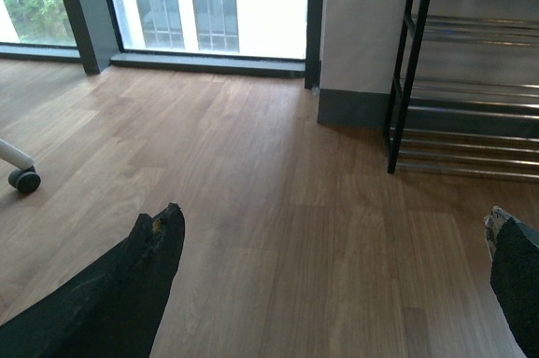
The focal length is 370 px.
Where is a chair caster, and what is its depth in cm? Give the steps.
Position in the image: (25, 181)
Endpoints: (17, 169), (32, 191)
Span in the image = sqrt((32 - 17)^2 + (191 - 169)^2) = 27 px
Actual span: about 6.1 cm
Distance = focal length * actual span / span in the image = 370 * 6.1 / 27 = 83.6 cm
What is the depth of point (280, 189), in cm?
85.6
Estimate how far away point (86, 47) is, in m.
1.45
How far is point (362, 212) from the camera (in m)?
0.80
